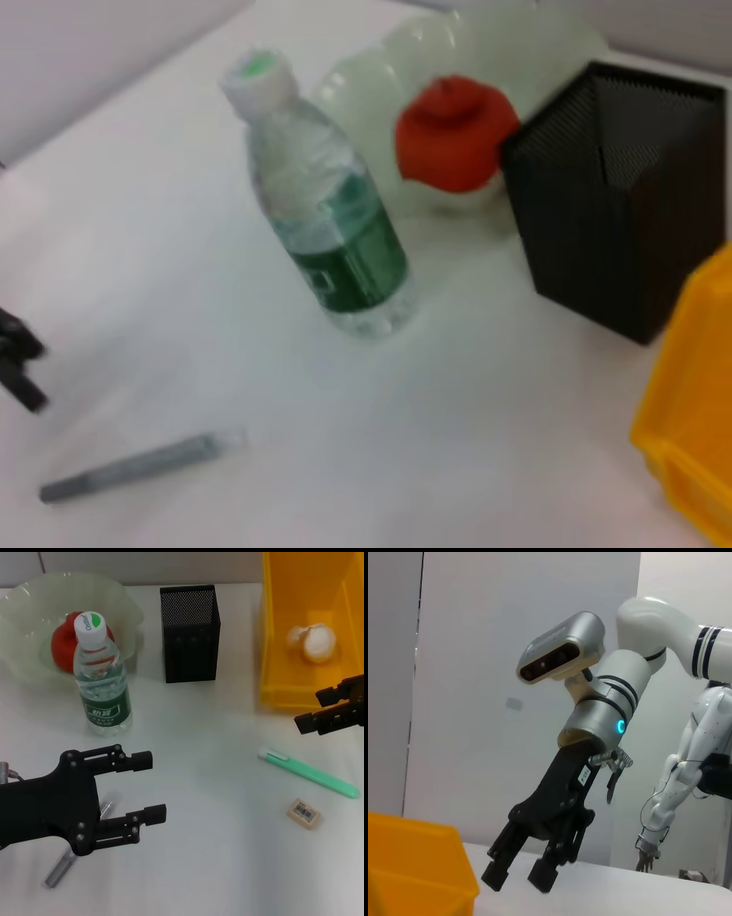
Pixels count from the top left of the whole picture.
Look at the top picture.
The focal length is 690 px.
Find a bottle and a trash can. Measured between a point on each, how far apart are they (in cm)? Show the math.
Bottle: pixel (333, 240), depth ≈ 35.4 cm
Trash can: pixel (698, 434), depth ≈ 25.1 cm
Gap across the image ≈ 15.7 cm
Depth gap = 35.4 - 25.1 = 10.3 cm
Distance = sqrt(gap across the image^2 + depth gap^2) = sqrt(15.7^2 + 10.3^2) = 18.8 cm
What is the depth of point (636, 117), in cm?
34.3
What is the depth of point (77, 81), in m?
0.78
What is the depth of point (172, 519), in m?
0.38
